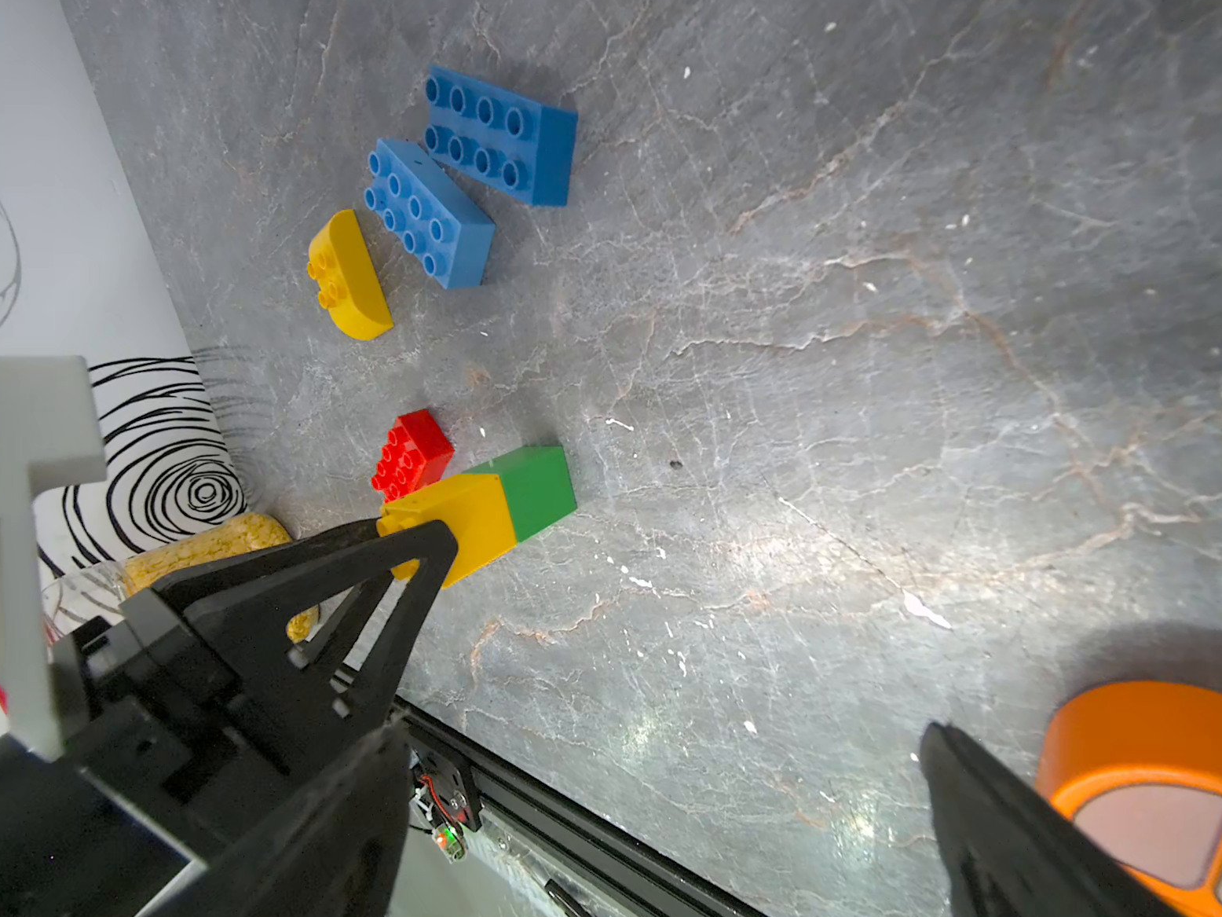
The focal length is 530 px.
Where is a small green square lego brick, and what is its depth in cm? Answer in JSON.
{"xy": [534, 467], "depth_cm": 24.3}
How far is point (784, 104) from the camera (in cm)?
15.7
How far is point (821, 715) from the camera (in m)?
0.216
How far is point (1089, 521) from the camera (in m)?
0.144
